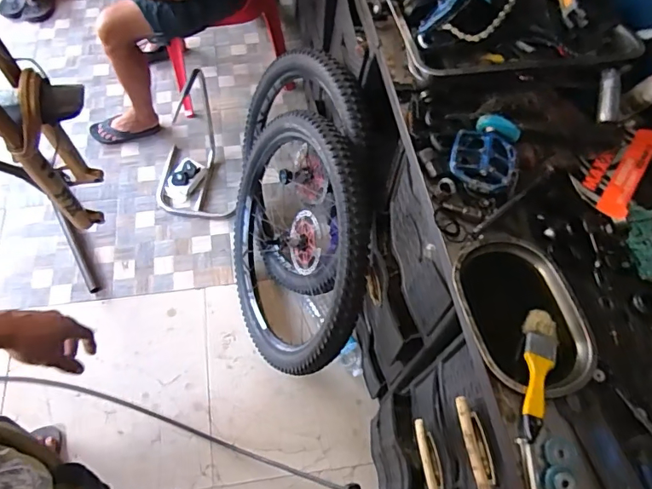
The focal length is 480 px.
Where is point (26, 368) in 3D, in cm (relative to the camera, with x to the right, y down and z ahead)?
(-88.6, 36.7, 137.3)

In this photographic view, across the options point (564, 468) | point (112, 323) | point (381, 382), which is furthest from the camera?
point (112, 323)

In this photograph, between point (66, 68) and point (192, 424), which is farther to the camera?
point (66, 68)

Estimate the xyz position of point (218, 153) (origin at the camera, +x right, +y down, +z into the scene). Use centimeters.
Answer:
(-41.5, -34.9, 181.7)

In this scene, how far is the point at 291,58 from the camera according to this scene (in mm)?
1261

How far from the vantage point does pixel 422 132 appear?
793mm

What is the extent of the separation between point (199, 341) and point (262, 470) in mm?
428

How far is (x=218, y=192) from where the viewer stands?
69.47 inches

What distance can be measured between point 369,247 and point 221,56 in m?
1.45

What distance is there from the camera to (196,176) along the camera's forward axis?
1703 millimetres

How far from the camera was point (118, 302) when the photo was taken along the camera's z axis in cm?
151.5

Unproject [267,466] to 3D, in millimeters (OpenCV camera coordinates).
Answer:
(-163, 607, 1306)

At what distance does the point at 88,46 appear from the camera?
6.686 ft

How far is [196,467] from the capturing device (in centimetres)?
131.4

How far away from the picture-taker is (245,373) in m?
1.44

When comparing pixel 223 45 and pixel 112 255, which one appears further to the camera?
pixel 223 45

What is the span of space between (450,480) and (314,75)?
967 millimetres

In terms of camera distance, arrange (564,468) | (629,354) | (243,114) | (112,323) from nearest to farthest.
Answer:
(564,468)
(629,354)
(112,323)
(243,114)

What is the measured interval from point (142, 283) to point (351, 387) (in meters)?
0.76

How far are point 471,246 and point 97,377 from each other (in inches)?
47.52

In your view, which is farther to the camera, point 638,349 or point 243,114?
point 243,114

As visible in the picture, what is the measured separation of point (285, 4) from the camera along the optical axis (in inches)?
87.74

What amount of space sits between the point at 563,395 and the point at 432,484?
1.153 ft
